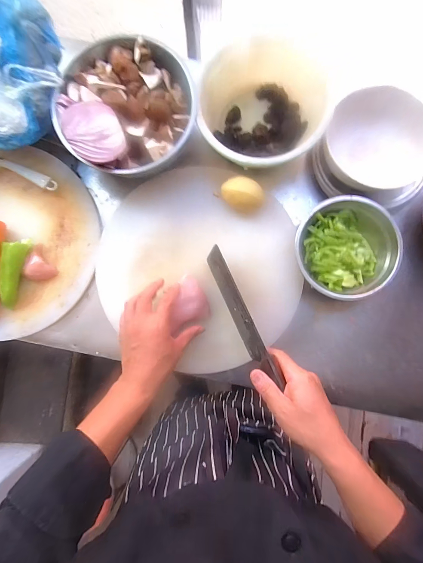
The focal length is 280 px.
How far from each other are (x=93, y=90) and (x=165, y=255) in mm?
293

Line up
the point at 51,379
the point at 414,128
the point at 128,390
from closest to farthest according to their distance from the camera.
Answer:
the point at 128,390 < the point at 414,128 < the point at 51,379

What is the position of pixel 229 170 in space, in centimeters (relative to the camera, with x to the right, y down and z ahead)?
(3.3, -20.4, 51.0)

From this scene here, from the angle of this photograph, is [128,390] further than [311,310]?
No

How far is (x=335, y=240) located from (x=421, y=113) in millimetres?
243

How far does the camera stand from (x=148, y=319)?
41.8cm

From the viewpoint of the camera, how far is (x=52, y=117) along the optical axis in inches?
18.02

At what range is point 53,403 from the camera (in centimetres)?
114.1

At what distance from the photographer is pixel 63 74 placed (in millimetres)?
462

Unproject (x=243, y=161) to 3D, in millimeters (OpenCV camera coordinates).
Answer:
(51, -194, 451)

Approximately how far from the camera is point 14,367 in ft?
3.65

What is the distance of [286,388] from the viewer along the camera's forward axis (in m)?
0.38

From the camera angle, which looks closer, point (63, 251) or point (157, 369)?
point (157, 369)

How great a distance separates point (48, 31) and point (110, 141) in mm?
221

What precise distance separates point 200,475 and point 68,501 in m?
0.17

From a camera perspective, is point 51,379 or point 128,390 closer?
point 128,390

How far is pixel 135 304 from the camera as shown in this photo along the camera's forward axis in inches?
17.01

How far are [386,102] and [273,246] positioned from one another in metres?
0.29

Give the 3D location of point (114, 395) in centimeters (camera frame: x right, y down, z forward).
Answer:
(-14.1, 16.4, 40.2)

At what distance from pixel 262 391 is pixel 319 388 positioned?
75 mm

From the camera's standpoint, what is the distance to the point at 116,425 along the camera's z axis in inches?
14.64

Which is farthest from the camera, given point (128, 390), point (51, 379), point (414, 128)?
point (51, 379)

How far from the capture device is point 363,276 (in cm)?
49.0
